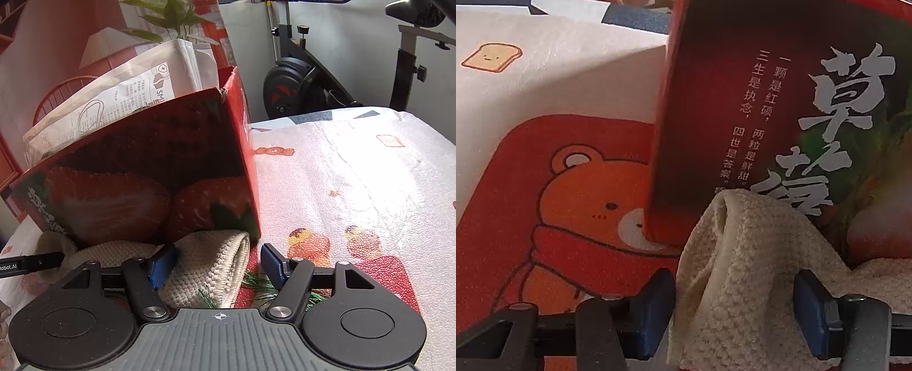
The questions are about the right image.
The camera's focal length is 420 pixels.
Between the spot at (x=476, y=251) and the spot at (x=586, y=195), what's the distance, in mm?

63 millimetres.

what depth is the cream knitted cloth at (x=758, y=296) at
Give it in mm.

138 millimetres.

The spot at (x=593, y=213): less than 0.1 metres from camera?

No.

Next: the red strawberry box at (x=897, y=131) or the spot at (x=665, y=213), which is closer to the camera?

The red strawberry box at (x=897, y=131).

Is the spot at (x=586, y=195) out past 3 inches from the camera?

Yes.

